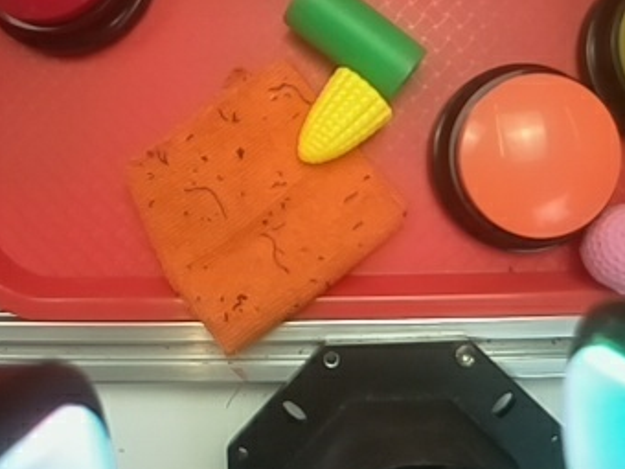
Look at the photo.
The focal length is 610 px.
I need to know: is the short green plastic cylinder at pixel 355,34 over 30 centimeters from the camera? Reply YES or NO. NO
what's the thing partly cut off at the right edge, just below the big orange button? it's a pink ball with a dimpled surface.
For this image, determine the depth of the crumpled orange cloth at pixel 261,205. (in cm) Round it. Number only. 27
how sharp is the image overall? a bit soft and low-res
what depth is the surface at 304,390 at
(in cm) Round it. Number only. 27
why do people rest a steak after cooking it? so it keeps its juices when cut
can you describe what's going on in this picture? it's a view looking down at a red tray holding a folded orange cloth with dark specks on it, a yellow toy corn cob, a green cylinder, a pink ball and some round buttons. below the tray there's a metal rail and a black angular piece of hardware. parts of the gripper show at the bottom corners.
